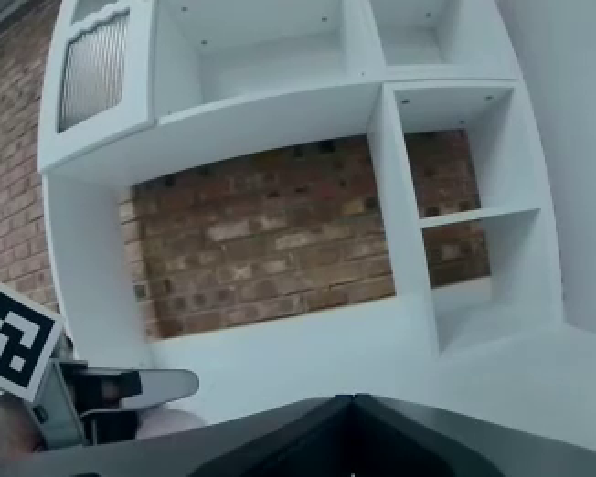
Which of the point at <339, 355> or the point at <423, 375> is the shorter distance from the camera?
the point at <423, 375>

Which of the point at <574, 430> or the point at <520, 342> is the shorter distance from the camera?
the point at <574, 430>

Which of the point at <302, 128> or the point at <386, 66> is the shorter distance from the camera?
the point at <386, 66>

